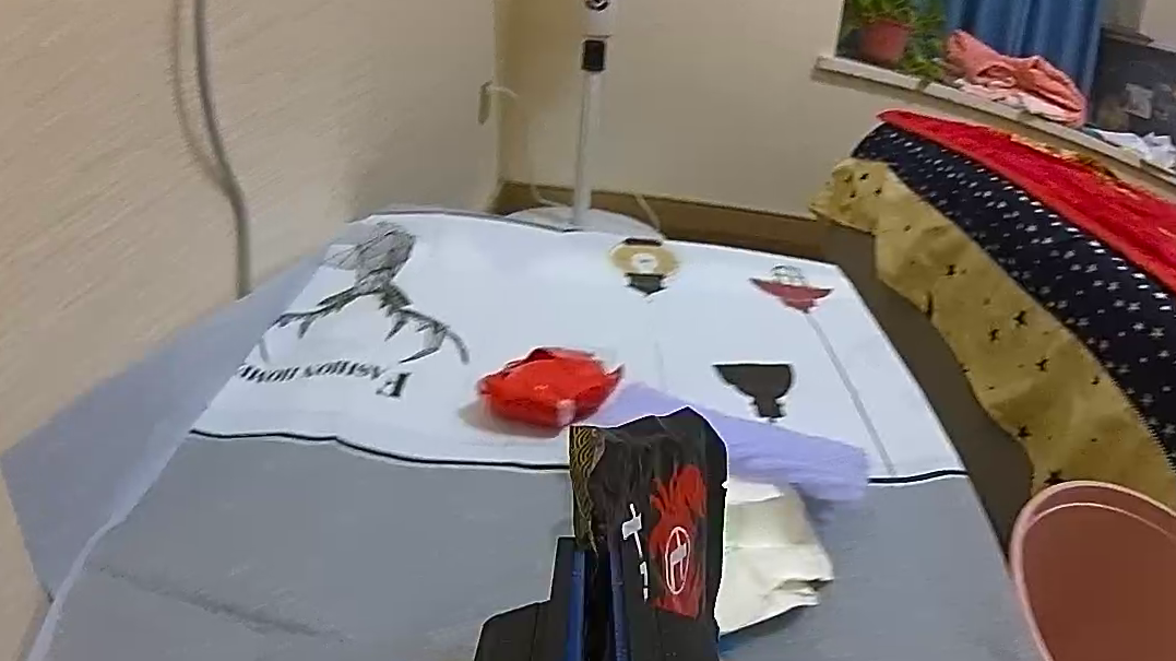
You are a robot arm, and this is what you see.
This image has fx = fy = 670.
In 'the purple wrapper at column 791, row 460 is ___ the camera than the black snack wrapper at column 665, row 526', which phrase, closer to or farther from, would make the sentence wrong? Closer to.
In a Cartesian frame with y pointing up over the image, would subtracting the y of the black snack wrapper at column 665, row 526 from the y of the red wrapper at column 545, row 384 give a negative or positive number? Positive.
If someone looks at this photo as it is, which side, left or right, should they search for the purple wrapper at column 791, row 460? Right.
To reach the purple wrapper at column 791, row 460 from the image centre, should the gripper move away from or towards the image's right edge? Towards.
